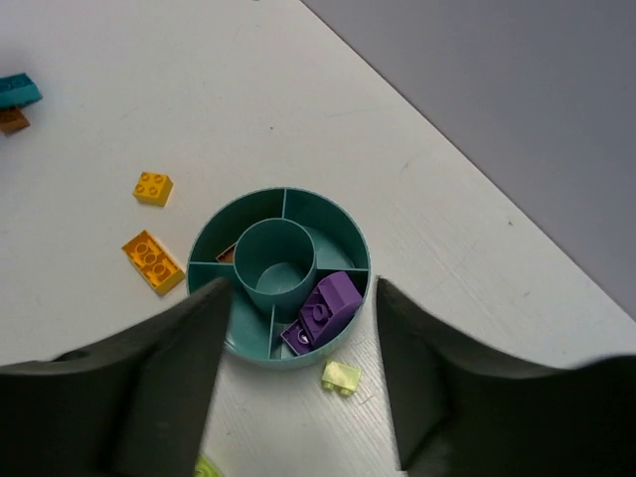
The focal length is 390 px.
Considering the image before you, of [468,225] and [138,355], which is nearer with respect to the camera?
[138,355]

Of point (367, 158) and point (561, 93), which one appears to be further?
point (367, 158)

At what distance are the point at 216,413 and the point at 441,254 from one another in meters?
0.28

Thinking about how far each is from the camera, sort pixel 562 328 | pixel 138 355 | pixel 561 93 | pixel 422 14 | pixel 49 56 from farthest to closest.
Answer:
pixel 49 56
pixel 422 14
pixel 562 328
pixel 561 93
pixel 138 355

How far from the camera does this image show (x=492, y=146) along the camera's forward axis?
42.7cm

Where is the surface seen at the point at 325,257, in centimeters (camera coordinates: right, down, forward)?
(0.7, 1.3, 38.9)

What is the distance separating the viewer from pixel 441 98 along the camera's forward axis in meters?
0.46

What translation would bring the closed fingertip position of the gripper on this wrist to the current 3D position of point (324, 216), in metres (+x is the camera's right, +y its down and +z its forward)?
(0.012, -0.043, 0.213)

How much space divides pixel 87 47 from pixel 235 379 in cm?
52.5

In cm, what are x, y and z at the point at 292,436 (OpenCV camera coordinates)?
(-2.3, 17.3, 34.7)

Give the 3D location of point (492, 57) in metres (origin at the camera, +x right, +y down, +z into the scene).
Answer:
(0.164, -0.177, 0.364)

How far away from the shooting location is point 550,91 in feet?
1.10

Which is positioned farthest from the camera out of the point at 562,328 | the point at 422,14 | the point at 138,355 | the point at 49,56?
the point at 49,56

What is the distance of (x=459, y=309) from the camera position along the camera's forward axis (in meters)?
0.39

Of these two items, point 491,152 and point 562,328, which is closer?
point 562,328

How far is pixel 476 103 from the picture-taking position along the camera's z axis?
41.3 cm

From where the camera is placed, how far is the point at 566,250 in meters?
0.41

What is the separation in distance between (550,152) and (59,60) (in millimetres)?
646

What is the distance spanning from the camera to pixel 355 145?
0.48 m

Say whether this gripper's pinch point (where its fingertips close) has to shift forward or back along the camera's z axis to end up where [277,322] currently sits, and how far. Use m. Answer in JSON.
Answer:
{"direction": "forward", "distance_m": 0.175}

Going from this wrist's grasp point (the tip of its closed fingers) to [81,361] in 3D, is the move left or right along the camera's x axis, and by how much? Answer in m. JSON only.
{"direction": "left", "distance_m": 0.037}

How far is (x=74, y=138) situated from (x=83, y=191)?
86mm

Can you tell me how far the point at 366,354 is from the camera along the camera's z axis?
0.38 meters

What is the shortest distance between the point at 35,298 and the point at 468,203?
48.2 cm

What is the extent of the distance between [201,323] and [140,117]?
48.0 centimetres

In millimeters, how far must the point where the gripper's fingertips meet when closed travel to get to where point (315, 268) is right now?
150

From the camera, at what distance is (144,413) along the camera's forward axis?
0.07 metres
